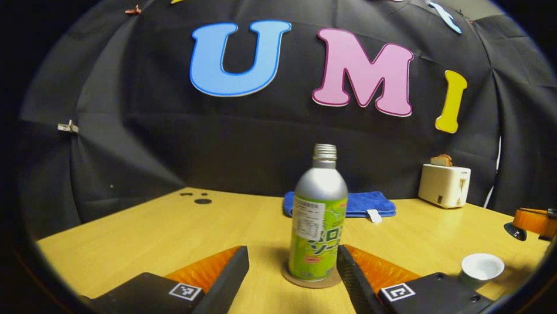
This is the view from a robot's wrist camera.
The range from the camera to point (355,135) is 22.1 inches.
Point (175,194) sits 22.9 inches from the camera.
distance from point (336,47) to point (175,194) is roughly 30.4 inches
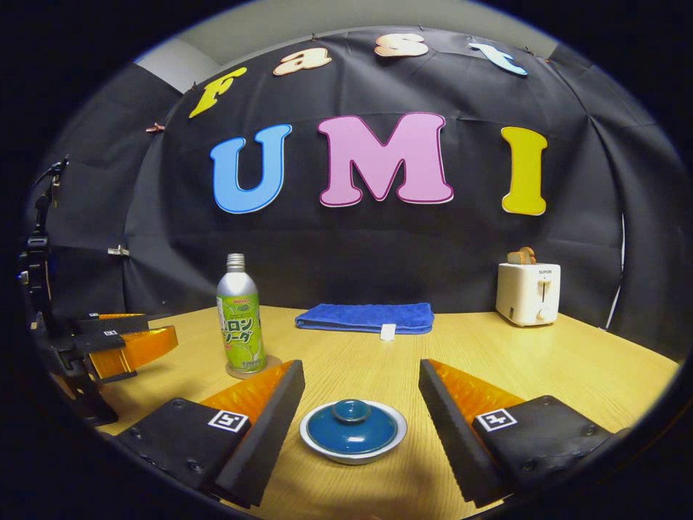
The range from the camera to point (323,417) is 5.3 inches.
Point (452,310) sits 27.1 inches from the camera.
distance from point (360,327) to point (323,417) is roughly 17.6 inches
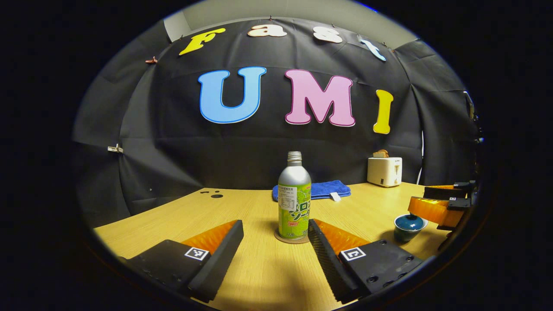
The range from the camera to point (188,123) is 21.5 inches.
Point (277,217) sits 14.3 inches from the camera.
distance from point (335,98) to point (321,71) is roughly 6.9 inches
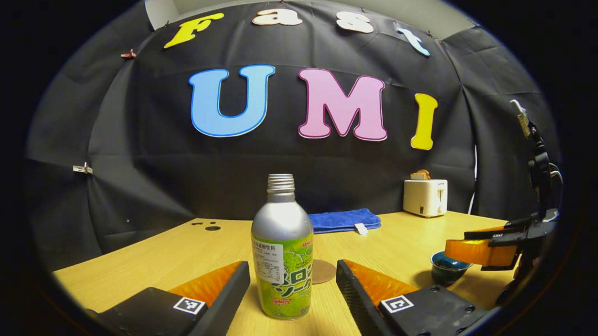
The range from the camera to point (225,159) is 24.0 inches.
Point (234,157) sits 24.1 inches from the camera.
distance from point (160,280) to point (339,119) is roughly 28.7 inches
